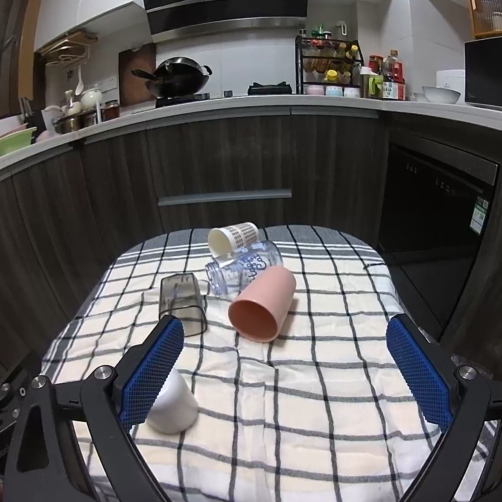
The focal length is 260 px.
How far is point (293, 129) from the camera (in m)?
0.967
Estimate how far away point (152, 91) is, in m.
1.032
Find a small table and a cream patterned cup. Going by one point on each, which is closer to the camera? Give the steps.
Small table: at (281, 420), depth: about 24.2 cm
Cream patterned cup: at (234, 238), depth: about 50.2 cm
Depths: 24.2 < 50.2
Answer: small table
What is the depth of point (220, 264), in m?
0.416
